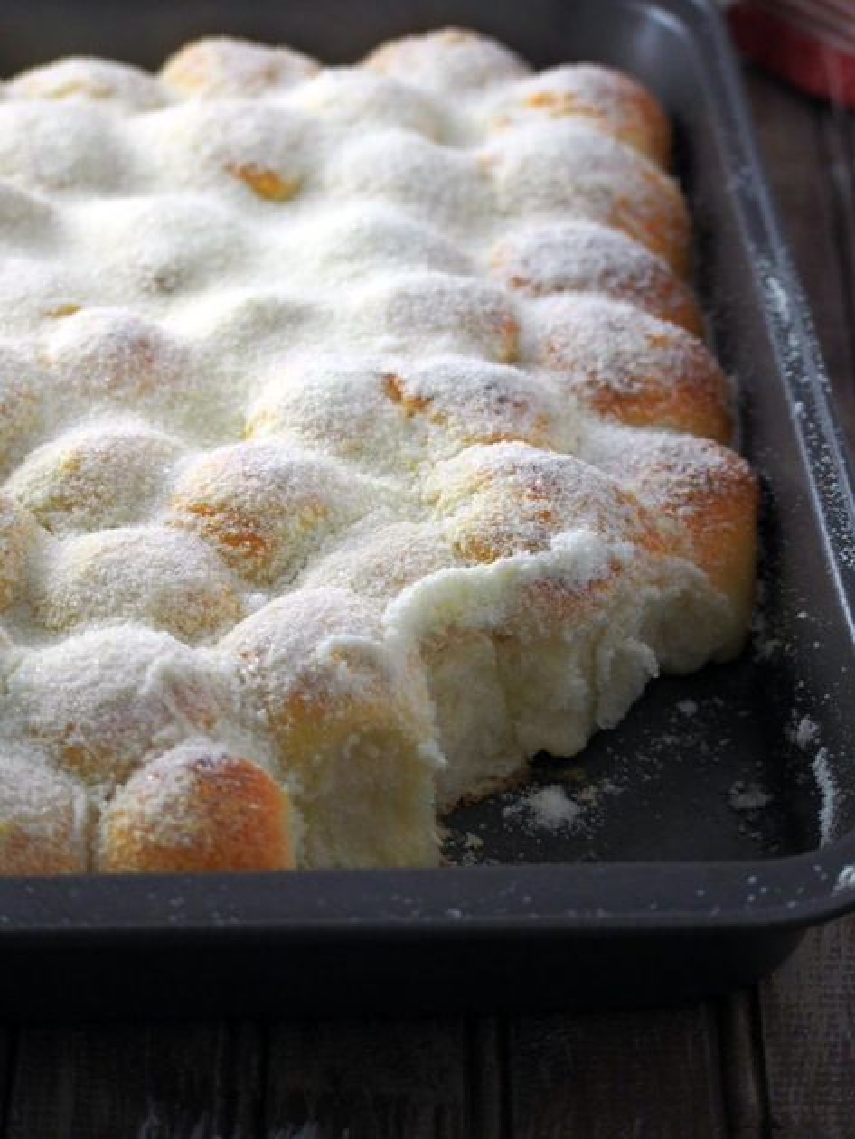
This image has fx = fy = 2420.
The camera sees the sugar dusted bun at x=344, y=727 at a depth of 45.2 cm.
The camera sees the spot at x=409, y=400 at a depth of 52.1 cm.
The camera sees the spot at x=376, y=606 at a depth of 47.2 cm.
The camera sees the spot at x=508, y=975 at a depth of 43.2 cm.
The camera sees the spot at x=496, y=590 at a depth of 47.8 cm.
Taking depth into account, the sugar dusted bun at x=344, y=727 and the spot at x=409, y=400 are 9.6 cm apart.
